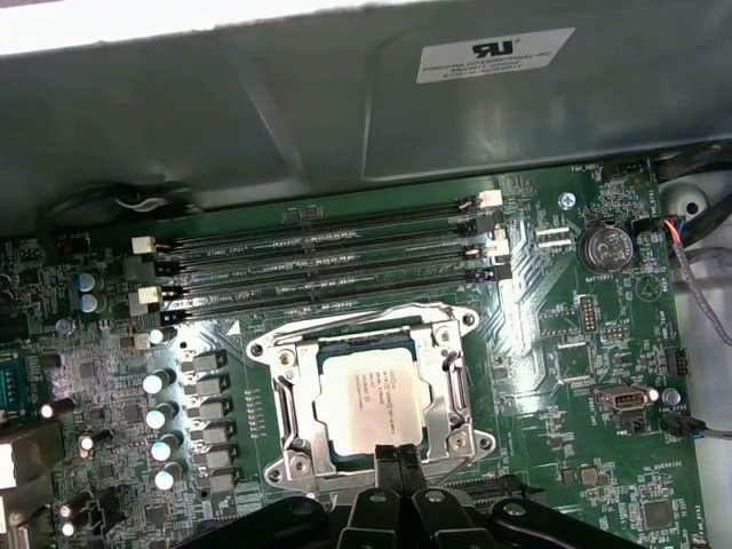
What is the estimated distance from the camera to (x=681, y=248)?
0.185 m

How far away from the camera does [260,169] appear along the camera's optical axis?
161 millimetres

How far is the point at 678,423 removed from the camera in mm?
196

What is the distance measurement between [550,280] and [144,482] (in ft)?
0.659

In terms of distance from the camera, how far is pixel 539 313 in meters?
0.203

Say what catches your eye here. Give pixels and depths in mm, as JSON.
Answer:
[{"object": "cpu cover", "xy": [288, 395], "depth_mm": 194}]

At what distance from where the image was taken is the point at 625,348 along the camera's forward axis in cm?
20.4

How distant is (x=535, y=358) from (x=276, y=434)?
12.0 centimetres

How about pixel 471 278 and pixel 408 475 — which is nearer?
pixel 408 475

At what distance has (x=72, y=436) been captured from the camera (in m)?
0.197

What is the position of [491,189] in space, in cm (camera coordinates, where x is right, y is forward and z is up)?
(5.7, 20.3, 4.1)

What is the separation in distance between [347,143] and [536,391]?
0.454 feet

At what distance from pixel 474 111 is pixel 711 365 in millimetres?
189

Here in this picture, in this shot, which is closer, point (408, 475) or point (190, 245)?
point (408, 475)

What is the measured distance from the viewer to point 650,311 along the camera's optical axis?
0.673 feet

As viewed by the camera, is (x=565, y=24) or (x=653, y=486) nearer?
(x=565, y=24)

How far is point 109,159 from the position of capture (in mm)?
132

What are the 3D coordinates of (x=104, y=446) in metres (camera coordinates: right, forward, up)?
(-0.114, 0.197, -0.073)
